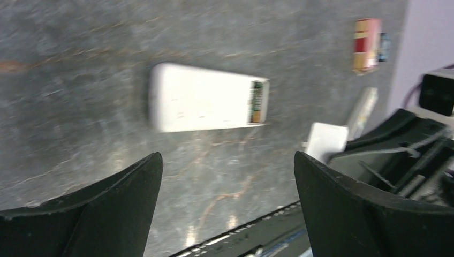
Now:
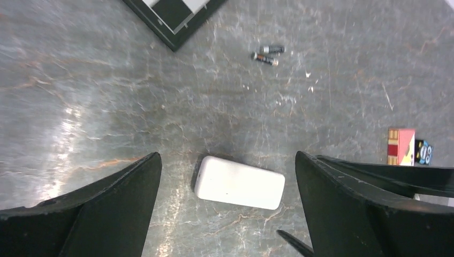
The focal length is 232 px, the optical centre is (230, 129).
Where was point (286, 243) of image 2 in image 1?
[266, 166]
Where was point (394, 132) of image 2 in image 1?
[363, 23]
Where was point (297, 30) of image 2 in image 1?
out of view
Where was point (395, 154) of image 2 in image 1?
[363, 49]
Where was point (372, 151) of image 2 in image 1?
[343, 47]
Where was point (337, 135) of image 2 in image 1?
[312, 25]
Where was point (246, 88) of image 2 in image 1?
out of view
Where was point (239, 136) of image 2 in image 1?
[191, 21]
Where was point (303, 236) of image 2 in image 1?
[283, 154]
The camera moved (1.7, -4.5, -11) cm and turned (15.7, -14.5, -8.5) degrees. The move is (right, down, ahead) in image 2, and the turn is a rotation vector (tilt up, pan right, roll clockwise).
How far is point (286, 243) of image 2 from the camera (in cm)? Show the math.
In image 1: (266, 166)
Lens distortion: small
Without the rotation = (266, 166) rotated by (-15.7, 14.5, 8.5) degrees = (324, 253)
Shift in x = 324 - 286 = 38 px
Pixels from centre = 324 - 230 = 94 px
Depth = (focal length * move right - pixels from centre * move ahead) / shift = (232 * 1.7 - 94 * (-11)) / 38 = (394.4 - (-1034)) / 38 = 1428.4 / 38 = 37.6 cm
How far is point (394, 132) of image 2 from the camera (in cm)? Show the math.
In image 1: (363, 23)
Lens distortion: small
Without the rotation = (363, 23) rotated by (-15.7, 14.5, 8.5) degrees = (453, 106)
Shift in x = 453 - 394 = 59 px
Pixels from centre = 453 - 230 = 223 px
Depth = (focal length * move right - pixels from centre * move ahead) / shift = (232 * 1.7 - 223 * (-11)) / 59 = (394.4 - (-2453)) / 59 = 2847.4 / 59 = 48.3 cm
